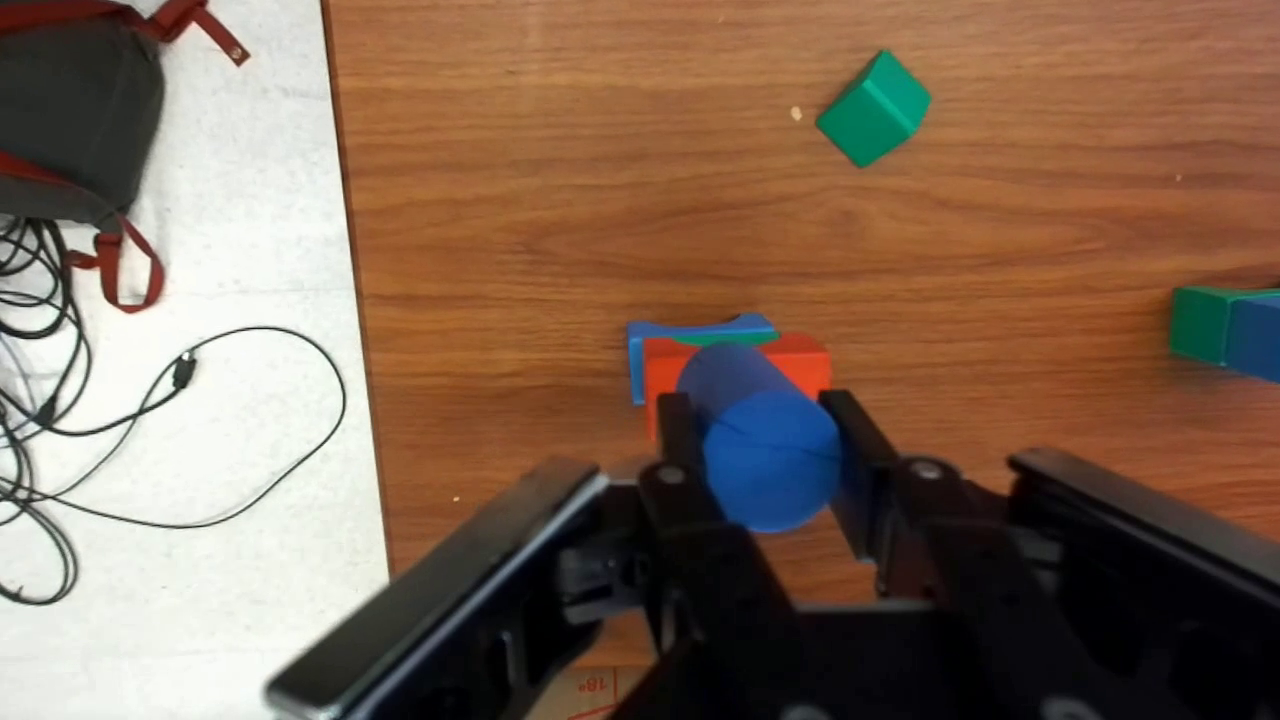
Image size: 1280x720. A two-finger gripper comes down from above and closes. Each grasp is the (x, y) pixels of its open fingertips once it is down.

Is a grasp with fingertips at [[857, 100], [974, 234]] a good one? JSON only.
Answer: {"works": false, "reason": "finger_hits_object"}

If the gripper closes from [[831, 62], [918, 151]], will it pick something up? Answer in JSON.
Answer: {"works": true}

